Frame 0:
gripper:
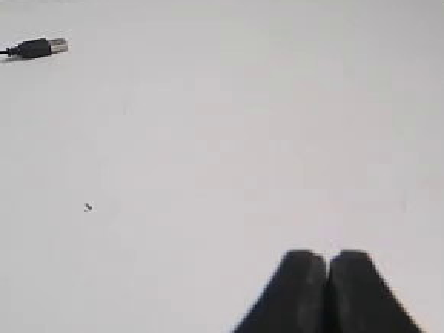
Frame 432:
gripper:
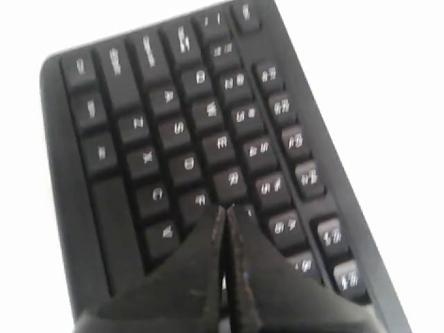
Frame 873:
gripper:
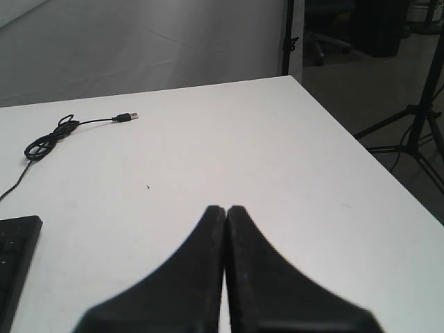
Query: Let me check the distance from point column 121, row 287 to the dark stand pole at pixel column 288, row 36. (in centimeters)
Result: 94.1 centimetres
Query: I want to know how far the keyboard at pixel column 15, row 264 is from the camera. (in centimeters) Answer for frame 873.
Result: 29.8 centimetres
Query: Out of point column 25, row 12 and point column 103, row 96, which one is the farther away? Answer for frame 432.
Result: Point column 25, row 12
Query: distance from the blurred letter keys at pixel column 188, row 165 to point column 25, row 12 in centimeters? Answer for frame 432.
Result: 14.9 centimetres
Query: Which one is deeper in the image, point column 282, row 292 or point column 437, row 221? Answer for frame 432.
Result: Point column 437, row 221
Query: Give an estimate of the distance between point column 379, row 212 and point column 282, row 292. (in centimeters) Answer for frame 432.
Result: 14.3 centimetres
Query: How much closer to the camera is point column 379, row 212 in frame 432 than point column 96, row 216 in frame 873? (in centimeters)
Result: 18.4 centimetres
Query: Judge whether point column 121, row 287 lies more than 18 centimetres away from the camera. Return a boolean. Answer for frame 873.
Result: True
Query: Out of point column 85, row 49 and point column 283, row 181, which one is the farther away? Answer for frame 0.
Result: Point column 85, row 49
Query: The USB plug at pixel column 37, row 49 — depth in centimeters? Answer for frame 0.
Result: 54.5 centimetres
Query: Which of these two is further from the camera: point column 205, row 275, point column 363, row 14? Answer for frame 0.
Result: Point column 363, row 14
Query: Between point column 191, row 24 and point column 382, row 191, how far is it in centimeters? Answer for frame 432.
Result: 14.0 centimetres
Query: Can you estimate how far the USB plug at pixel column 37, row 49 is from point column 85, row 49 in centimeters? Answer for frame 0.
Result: 3.2 centimetres
